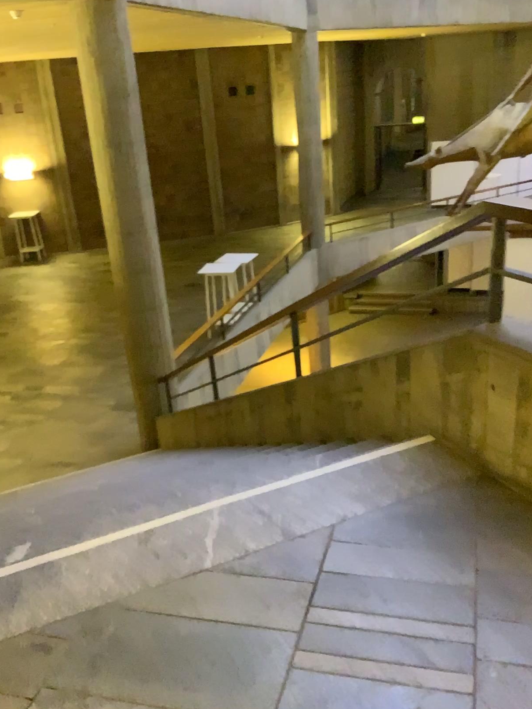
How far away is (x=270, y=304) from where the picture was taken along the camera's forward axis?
163 inches

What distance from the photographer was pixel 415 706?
5.39 ft

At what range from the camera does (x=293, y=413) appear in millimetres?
4151

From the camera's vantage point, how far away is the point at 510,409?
238 cm

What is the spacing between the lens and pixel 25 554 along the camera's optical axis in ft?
7.75

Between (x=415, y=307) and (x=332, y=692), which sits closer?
(x=332, y=692)

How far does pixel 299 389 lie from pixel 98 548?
6.47 ft

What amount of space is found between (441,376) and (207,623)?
1.34 m

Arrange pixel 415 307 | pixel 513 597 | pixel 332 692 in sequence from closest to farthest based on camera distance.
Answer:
1. pixel 332 692
2. pixel 513 597
3. pixel 415 307

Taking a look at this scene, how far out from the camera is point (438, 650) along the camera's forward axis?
1797 mm

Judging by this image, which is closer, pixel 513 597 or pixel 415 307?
pixel 513 597

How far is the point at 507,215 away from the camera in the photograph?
7.72 feet

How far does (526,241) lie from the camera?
241cm

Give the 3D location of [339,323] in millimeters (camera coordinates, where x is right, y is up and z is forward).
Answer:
(382, 159, 3671)

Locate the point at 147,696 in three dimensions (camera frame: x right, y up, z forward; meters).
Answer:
(-0.29, -0.84, 1.73)

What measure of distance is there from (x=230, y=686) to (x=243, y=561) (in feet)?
1.64

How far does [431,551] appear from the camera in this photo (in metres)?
2.17

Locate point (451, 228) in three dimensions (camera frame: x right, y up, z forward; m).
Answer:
(0.72, 0.49, 2.71)

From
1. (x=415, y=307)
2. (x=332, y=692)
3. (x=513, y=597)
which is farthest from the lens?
(x=415, y=307)

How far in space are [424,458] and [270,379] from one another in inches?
78.2

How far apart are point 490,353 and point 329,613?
1.06 meters

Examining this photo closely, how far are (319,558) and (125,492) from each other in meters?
1.65
